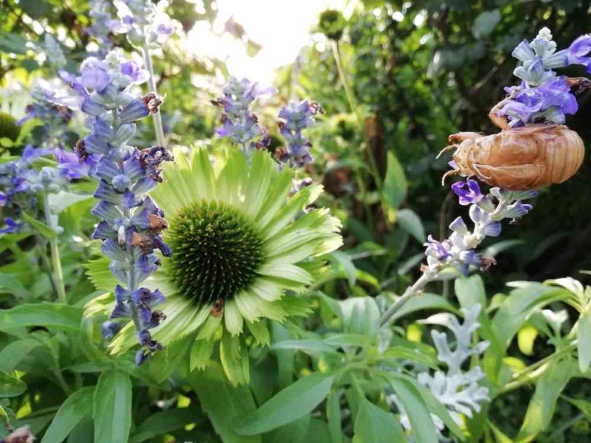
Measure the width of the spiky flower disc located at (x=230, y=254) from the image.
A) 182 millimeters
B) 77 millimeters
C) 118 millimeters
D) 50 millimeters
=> B
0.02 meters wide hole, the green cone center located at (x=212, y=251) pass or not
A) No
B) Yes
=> A
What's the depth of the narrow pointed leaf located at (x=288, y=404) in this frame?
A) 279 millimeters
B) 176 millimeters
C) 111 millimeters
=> A
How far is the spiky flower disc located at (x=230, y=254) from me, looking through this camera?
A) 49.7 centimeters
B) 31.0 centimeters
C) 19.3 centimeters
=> B
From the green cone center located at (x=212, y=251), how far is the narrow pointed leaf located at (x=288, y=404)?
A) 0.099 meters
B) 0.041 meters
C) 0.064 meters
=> C
